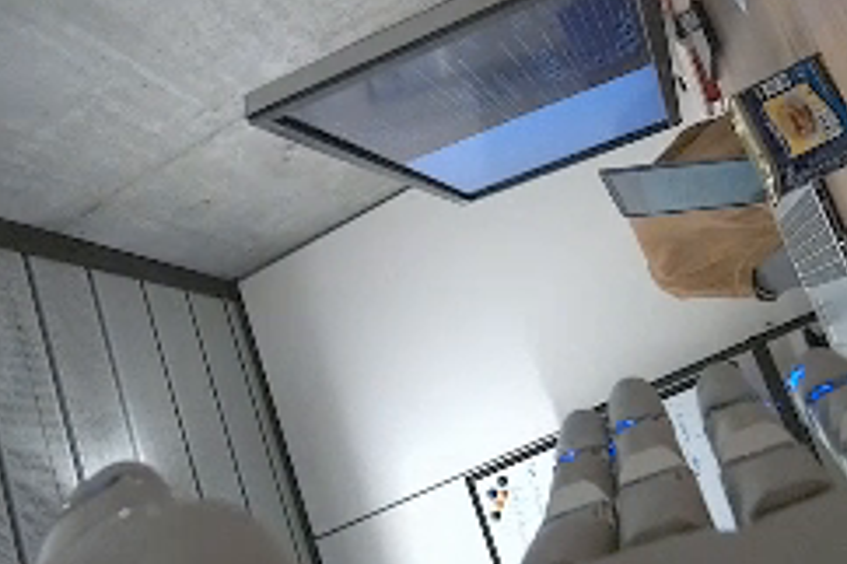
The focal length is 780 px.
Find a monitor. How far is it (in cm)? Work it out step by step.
Position in the image: (502, 85)
Opposite edges: (338, 156), (660, 18)
Size in the image = √((660 − 338)² + (156 − 18)²) = 350 px
Real size ≈ 36.7 cm
Depth = focal length × real size / size in the image = 780 × 36.7 / 350 = 81.8 cm
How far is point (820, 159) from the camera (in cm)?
64.7
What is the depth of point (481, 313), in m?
2.431
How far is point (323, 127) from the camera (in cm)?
76.7
